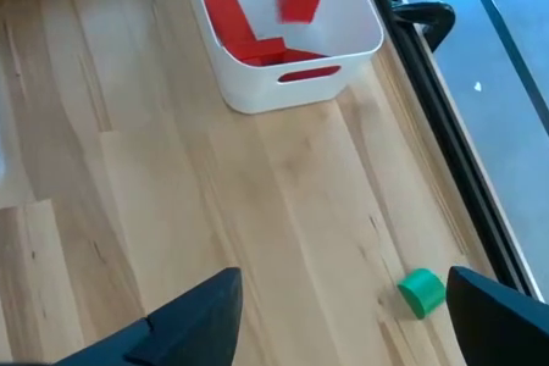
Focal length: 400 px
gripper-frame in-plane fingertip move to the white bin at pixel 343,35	2.0 cm right, then 8.4 cm up
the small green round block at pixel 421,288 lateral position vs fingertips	8.6 cm right
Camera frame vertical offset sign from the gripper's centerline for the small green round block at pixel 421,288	down
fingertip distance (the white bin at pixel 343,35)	34.4 cm
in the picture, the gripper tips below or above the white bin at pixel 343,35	below
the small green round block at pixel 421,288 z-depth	35.3 cm
